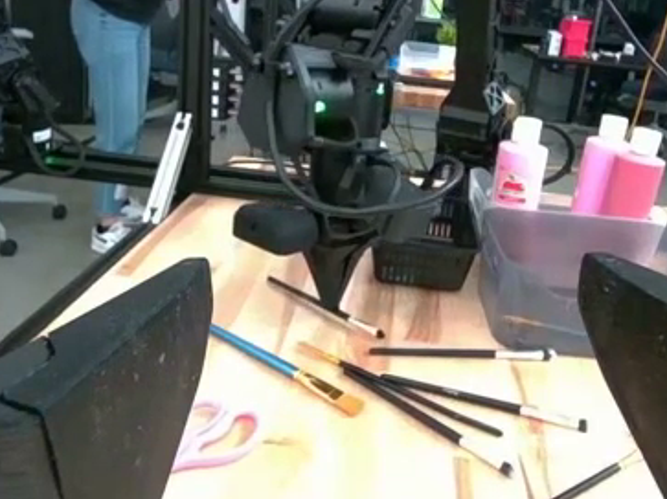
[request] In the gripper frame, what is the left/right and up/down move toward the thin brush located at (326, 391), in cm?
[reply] Left 3.3cm, down 23.2cm
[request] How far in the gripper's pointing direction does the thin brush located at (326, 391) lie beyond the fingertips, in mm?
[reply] 259mm
